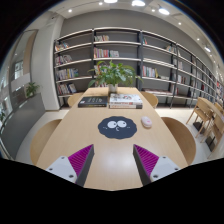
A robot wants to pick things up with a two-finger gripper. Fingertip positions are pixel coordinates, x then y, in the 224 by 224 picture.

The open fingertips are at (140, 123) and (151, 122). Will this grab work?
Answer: Yes

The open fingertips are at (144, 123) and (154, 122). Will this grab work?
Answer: No

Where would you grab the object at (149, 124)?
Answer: [[139, 123], [152, 124]]

